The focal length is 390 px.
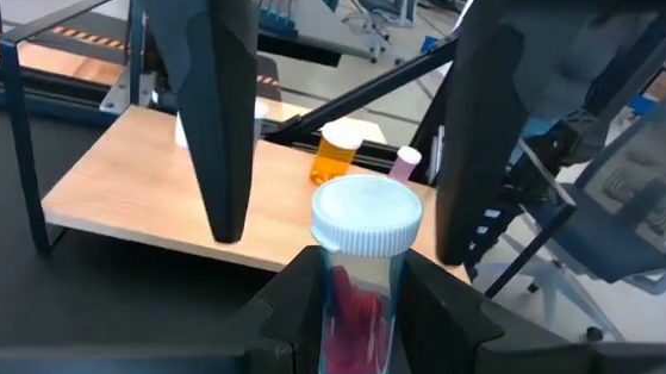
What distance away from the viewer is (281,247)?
0.35 metres

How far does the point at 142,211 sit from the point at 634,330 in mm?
2279

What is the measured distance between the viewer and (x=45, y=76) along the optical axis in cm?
48.7

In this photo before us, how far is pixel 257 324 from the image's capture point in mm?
63

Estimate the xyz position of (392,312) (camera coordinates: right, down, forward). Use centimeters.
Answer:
(1.5, 3.1, 9.5)

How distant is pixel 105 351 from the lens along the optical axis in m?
0.03

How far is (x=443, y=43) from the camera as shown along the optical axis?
49.9 cm

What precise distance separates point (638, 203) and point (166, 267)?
1.90 m

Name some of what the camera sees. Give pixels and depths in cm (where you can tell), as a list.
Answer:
- white cap (365, 212): 8.6 cm
- clear medicine bottle (359, 300)

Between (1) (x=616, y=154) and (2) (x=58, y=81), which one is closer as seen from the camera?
(2) (x=58, y=81)

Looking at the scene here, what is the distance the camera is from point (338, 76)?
3.14m

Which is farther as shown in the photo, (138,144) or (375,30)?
(375,30)

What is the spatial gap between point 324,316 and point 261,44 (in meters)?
0.81

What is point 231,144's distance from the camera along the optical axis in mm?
89

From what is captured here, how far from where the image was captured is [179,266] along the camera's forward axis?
0.35 metres

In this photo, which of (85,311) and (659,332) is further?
(659,332)

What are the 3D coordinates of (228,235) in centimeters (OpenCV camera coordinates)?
(-2.6, 1.2, 9.4)

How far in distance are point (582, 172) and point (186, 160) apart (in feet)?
6.38
